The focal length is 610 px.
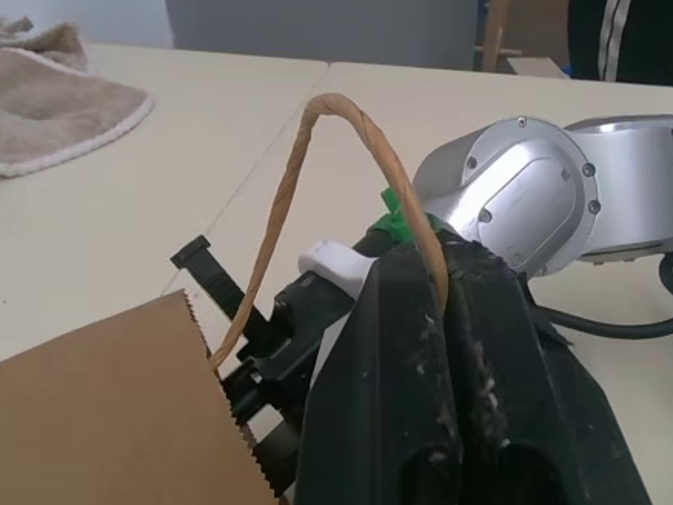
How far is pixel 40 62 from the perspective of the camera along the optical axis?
657 millimetres

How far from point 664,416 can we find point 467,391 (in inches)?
12.01

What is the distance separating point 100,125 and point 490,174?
0.494 meters

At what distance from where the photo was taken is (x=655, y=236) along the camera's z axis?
9.02 inches

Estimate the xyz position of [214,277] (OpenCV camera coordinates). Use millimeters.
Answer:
(-38, 8, 197)

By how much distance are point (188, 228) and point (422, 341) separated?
0.425 meters

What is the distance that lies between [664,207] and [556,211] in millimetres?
55

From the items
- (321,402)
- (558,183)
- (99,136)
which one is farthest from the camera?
(99,136)

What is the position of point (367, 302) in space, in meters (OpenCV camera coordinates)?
(0.004, 0.006, 0.073)

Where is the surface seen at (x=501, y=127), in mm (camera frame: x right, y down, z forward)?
(59, -45, 213)

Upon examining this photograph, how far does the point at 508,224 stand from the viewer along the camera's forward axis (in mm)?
208

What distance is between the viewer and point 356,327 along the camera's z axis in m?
0.071

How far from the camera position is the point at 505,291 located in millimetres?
72

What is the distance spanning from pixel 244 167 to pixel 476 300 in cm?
48.6

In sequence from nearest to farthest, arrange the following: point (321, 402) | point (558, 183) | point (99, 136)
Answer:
point (321, 402)
point (558, 183)
point (99, 136)

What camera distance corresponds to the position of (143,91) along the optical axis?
2.177 feet

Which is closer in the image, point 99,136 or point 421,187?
point 421,187

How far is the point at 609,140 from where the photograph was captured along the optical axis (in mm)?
227

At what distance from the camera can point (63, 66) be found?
66.9cm

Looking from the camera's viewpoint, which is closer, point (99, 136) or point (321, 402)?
point (321, 402)

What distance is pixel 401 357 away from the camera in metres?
0.063

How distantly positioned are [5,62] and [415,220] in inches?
26.92
